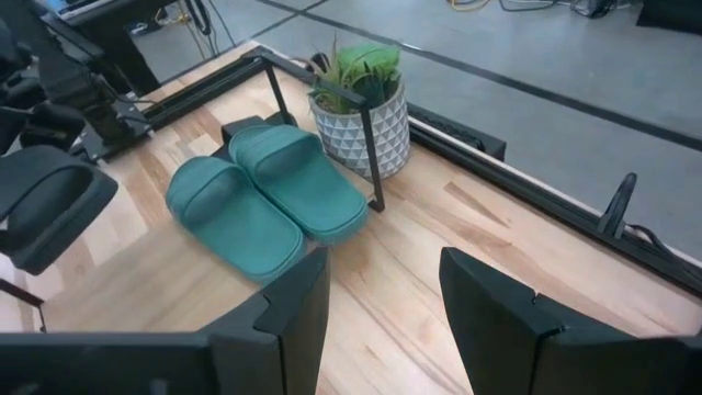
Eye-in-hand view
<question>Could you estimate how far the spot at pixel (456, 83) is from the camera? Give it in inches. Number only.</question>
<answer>84.4</answer>
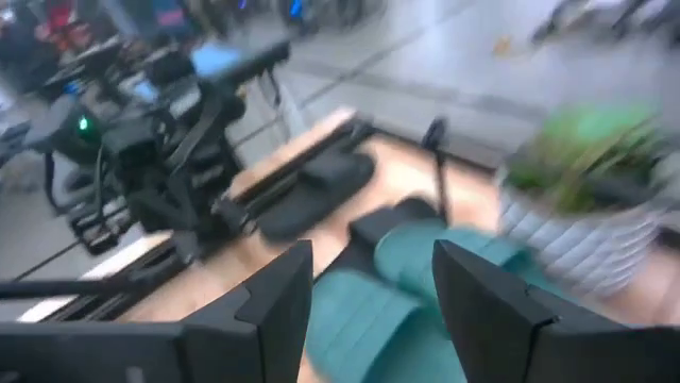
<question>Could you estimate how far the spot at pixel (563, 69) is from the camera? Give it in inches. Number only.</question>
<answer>90.5</answer>
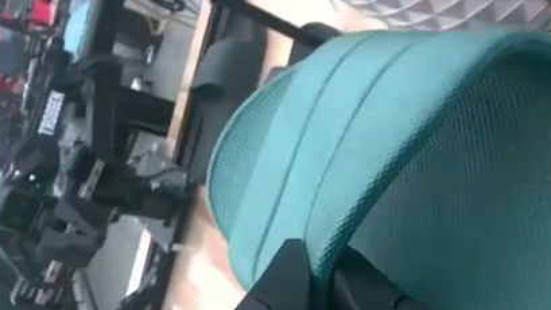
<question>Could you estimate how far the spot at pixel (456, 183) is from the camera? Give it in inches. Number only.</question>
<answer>5.4</answer>
